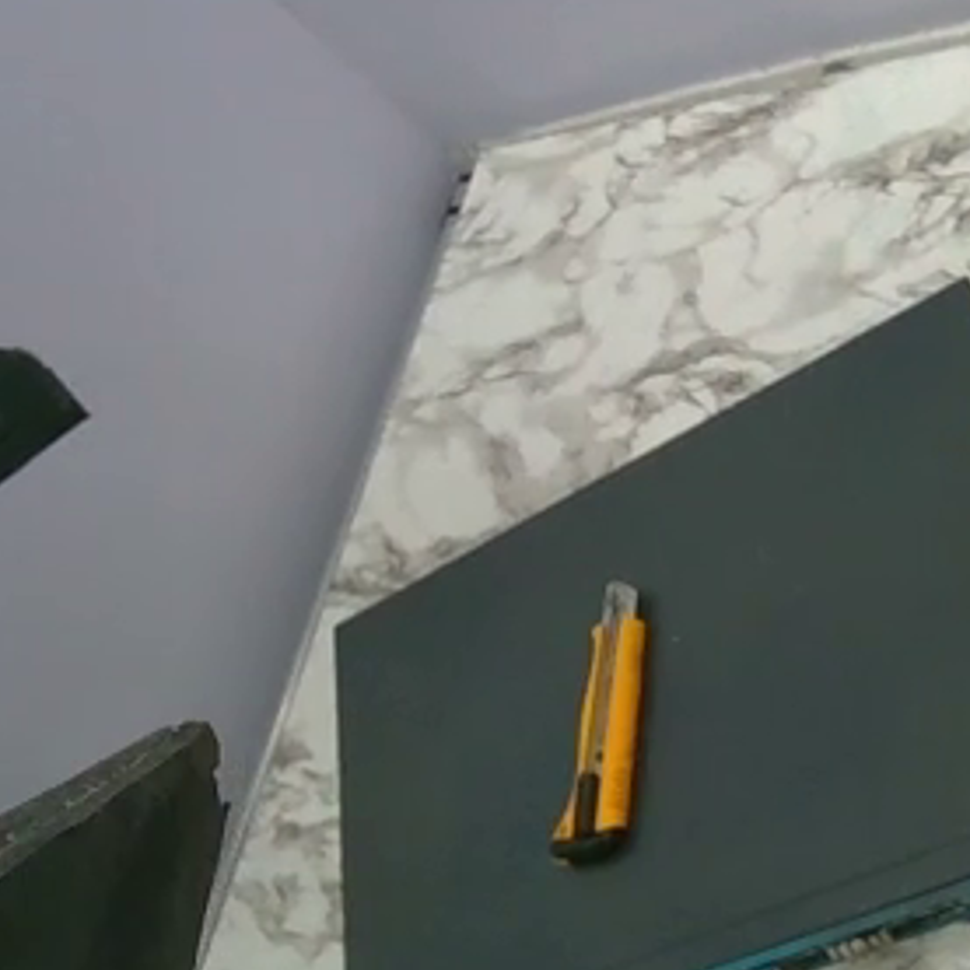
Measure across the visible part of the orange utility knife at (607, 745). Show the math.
Physical span ~ 13.6 cm
Edge pixels: (584, 861), (637, 597)
Span in the image = sqrt((637 - 584)**2 + (861 - 597)**2) = 269 px
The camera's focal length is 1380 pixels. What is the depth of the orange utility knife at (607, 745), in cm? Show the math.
Depth = focal length * physical span / span in the image = 1380 * 13.6 / 269 = 69.8 cm
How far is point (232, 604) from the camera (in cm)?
95.6
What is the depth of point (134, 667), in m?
0.900
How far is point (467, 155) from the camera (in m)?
1.080
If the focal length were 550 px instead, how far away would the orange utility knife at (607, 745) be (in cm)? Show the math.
Depth = focal length * physical span / span in the image = 550 * 13.6 / 269 = 27.8 cm
